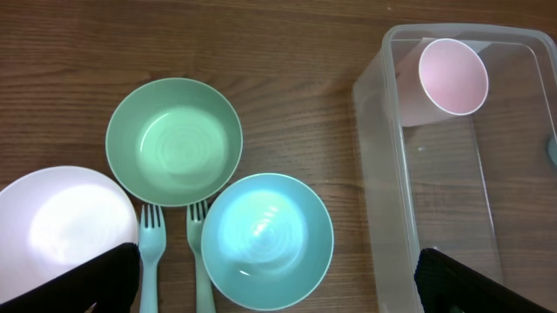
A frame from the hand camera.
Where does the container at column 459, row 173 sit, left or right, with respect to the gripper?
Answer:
right
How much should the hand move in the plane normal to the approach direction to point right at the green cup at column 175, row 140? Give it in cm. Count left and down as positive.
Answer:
(11.0, 4.3)
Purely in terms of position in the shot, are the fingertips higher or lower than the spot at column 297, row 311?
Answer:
higher
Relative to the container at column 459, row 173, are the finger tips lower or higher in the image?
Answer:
lower
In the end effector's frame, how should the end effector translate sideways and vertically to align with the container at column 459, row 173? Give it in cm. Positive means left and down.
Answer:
(-22.4, 9.9)
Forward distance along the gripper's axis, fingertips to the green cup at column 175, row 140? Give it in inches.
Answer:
8.1
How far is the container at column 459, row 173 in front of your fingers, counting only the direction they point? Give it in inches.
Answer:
9.2
